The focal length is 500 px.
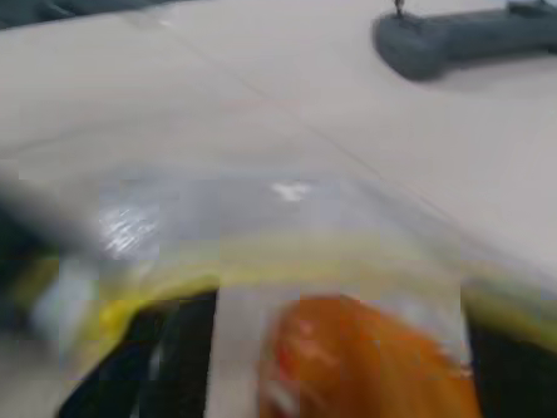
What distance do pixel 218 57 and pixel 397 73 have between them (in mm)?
160

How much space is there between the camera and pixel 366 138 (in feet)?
1.114

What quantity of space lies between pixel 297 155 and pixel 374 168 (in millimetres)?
50

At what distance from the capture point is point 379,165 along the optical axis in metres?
0.311

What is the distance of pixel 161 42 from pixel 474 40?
0.286 metres

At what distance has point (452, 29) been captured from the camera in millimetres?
400

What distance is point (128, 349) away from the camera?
70 millimetres

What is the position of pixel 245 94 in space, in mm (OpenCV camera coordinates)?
(-26, -89, 396)

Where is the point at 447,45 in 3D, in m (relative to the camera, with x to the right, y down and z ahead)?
(0.132, -0.127, 0.387)

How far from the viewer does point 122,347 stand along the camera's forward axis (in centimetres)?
7.1

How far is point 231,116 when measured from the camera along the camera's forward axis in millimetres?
365

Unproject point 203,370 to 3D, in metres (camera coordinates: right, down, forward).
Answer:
(-0.013, 0.029, 0.086)

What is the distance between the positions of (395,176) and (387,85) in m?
0.141

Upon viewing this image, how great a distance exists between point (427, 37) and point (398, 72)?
0.044m

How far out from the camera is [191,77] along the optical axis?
42.2cm

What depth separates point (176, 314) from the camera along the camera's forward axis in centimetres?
7.8

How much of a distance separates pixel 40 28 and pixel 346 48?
0.313 metres

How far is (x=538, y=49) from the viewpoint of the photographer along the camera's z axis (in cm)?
44.8
